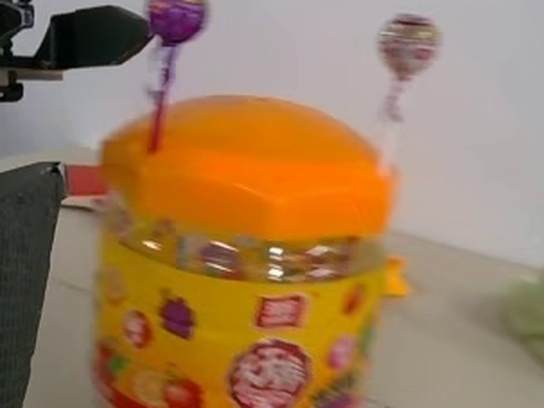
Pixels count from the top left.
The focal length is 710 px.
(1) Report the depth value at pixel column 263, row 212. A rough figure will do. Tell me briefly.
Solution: 10 in from the camera.
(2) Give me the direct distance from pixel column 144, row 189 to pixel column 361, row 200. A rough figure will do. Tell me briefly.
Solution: Somewhere around 3 in.
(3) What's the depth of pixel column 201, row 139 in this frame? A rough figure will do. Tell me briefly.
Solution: That's 11 in.
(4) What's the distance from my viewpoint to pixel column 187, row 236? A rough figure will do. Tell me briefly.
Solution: Depth: 11 in.
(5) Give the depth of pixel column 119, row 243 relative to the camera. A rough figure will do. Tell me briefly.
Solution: I'd say 12 in.
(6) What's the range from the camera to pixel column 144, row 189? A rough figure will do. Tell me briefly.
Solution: I'd estimate 11 in.
